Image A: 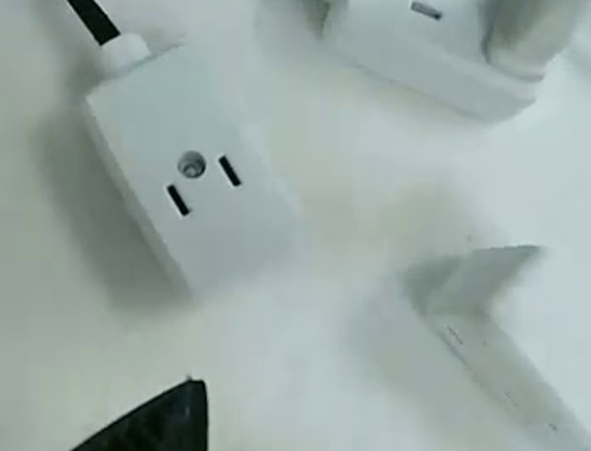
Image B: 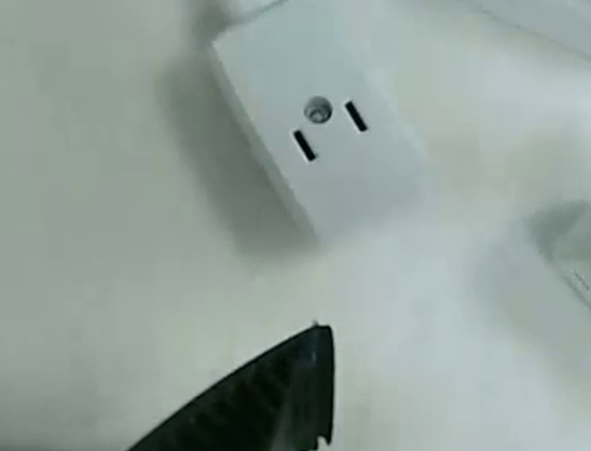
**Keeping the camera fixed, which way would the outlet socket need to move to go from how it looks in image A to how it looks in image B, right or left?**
Right.

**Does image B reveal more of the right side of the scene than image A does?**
No.

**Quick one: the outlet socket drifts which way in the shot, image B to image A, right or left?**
Left.

